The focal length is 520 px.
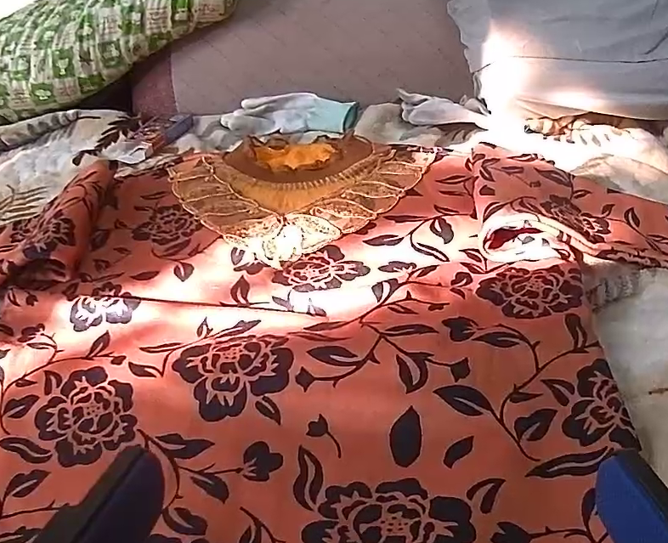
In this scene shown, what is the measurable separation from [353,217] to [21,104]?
21.89 inches

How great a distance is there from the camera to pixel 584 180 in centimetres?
47.0

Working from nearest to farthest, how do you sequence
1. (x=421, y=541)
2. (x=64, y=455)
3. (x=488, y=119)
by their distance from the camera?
(x=421, y=541), (x=64, y=455), (x=488, y=119)

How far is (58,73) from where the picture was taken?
0.633 meters

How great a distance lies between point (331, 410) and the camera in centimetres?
28.5

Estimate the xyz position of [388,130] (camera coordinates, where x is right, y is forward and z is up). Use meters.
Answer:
(0.064, 0.607, 0.169)

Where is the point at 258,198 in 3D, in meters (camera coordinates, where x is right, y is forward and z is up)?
(-0.074, 0.503, 0.071)

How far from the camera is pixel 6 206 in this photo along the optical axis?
22.45 inches

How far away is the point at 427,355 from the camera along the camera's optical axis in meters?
0.296

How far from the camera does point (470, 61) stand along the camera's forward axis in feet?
1.888

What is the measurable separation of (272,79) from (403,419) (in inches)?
21.36

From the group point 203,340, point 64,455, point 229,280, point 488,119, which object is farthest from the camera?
point 488,119

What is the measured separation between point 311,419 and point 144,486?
7.57 inches

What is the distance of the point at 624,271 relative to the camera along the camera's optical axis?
1.187ft

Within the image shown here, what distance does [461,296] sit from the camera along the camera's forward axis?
353mm

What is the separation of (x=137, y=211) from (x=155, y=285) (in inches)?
5.65

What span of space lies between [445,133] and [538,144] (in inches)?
4.31

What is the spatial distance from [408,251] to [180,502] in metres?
0.266

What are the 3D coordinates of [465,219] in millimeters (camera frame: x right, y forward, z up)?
(116, 453, 47)

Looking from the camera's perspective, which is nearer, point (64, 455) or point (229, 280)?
point (64, 455)

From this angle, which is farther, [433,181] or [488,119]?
[488,119]

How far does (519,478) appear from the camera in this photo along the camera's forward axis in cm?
23.9

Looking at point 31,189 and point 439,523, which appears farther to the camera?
point 31,189
